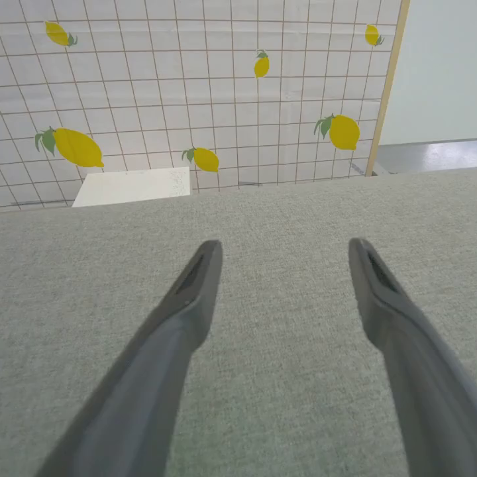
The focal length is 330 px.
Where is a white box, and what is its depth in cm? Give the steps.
Position in the image: (134, 185)
Edge pixels: (79, 190), (190, 181)
Span in pixels = √((190 - 79)² + (190 - 181)²) = 111 px
Real span ≈ 22.4 cm
Depth = focal length · real span / span in pixels = 330 · 22.4 / 111 = 66.6 cm
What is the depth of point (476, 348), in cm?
14.3
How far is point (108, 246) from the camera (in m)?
0.205
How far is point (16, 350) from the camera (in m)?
0.143
